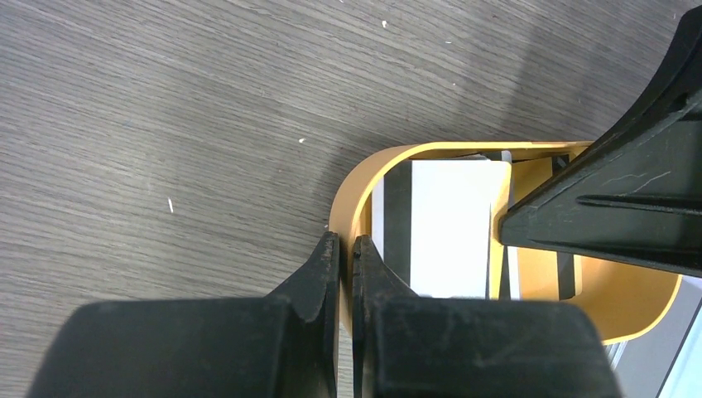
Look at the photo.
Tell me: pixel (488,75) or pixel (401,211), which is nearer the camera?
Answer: Should be pixel (401,211).
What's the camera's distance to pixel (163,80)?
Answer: Estimated at 16.2cm.
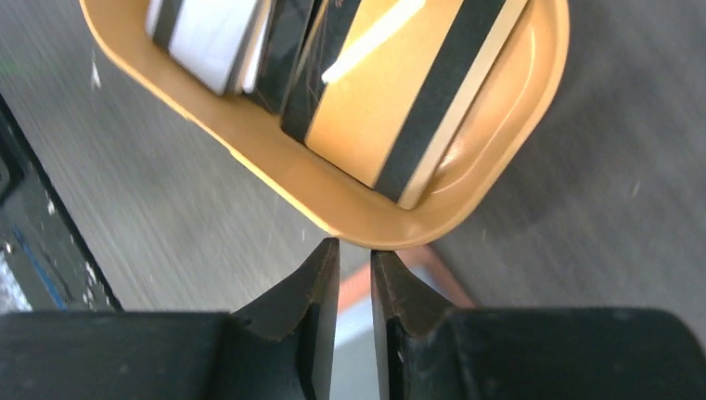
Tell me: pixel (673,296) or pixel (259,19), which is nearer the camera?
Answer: Should be pixel (673,296).
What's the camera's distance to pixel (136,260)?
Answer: Estimated at 26.5cm.
